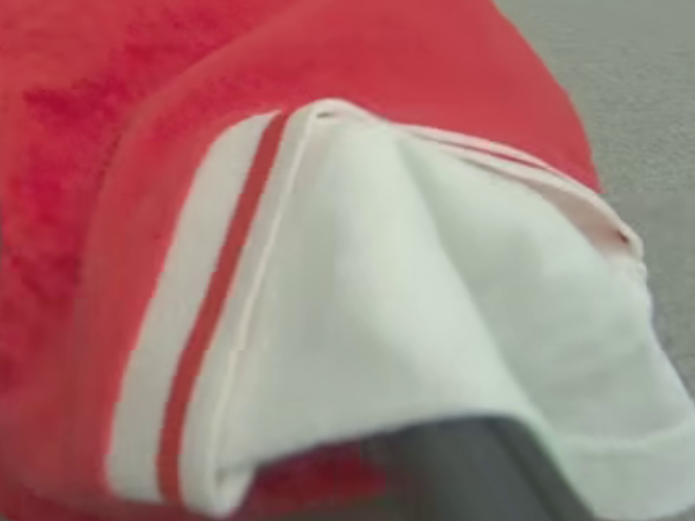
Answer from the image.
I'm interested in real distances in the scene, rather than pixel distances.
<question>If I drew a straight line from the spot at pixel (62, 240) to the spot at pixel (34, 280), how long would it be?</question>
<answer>Approx. 8 mm.</answer>
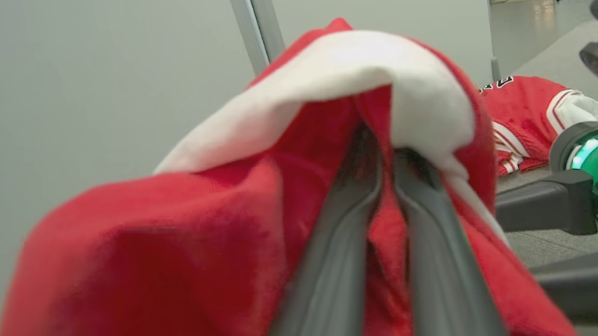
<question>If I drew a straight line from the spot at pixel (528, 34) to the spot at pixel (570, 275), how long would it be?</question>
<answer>Approx. 2911 mm.</answer>
